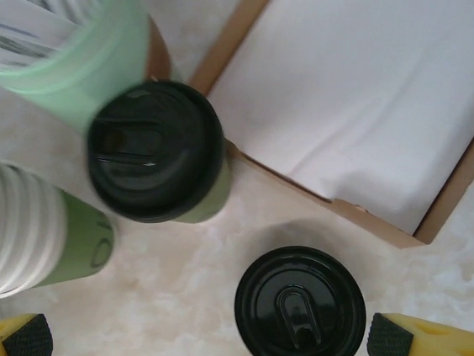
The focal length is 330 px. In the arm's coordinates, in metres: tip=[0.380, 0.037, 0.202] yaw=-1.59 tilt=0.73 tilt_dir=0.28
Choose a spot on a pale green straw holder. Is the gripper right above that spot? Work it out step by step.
Pale green straw holder: pixel (66, 50)
Going straight down, the gripper lands at: (264, 303)
Offset right in the image: about -0.085 m
Offset up in the image: about 0.132 m
Image right, in the arm's axes = (cos(yaw), sin(yaw)) = (cos(-1.59), sin(-1.59)) = (-0.019, -1.000)
Image up, in the arm's axes = (-sin(yaw), cos(yaw)) = (1.000, -0.019)
Move = offset right * image right + offset up * image up = -0.085 * (-0.019, -1.000) + 0.132 * (1.000, -0.019) = (0.134, 0.082) m
Target = tip + move = (0.380, 0.037) + (0.134, 0.082) = (0.514, 0.119) m
Distance to move = sqrt(0.134^2 + 0.082^2) = 0.157 m
Lined up (within 0.02 m)? 0.157 >= 0.02, so no
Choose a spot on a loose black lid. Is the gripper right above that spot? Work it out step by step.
Loose black lid: pixel (300, 311)
Going straight down, the gripper lands at: (264, 303)
Offset right in the image: about 0.025 m
Offset up in the image: about -0.007 m
Image right, in the arm's axes = (cos(yaw), sin(yaw)) = (cos(-1.59), sin(-1.59)) = (-0.019, -1.000)
Image up, in the arm's axes = (-sin(yaw), cos(yaw)) = (1.000, -0.019)
Move = offset right * image right + offset up * image up = 0.025 * (-0.019, -1.000) + (-0.007) * (1.000, -0.019) = (-0.007, -0.025) m
Target = tip + move = (0.380, 0.037) + (-0.007, -0.025) = (0.373, 0.012) m
Distance to move = sqrt((-0.007)^2 + (-0.025)^2) = 0.026 m
Lined up (within 0.02 m)? 0.026 >= 0.02, so no
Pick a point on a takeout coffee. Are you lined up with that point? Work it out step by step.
Takeout coffee: pixel (156, 151)
Going straight down, the gripper lands at: (264, 303)
Offset right in the image: about -0.048 m
Offset up in the image: about 0.087 m
Image right, in the arm's axes = (cos(yaw), sin(yaw)) = (cos(-1.59), sin(-1.59)) = (-0.019, -1.000)
Image up, in the arm's axes = (-sin(yaw), cos(yaw)) = (1.000, -0.019)
Move = offset right * image right + offset up * image up = -0.048 * (-0.019, -1.000) + 0.087 * (1.000, -0.019) = (0.088, 0.046) m
Target = tip + move = (0.380, 0.037) + (0.088, 0.046) = (0.468, 0.083) m
Distance to move = sqrt(0.088^2 + 0.046^2) = 0.099 m
Lined up (within 0.02 m)? 0.099 >= 0.02, so no
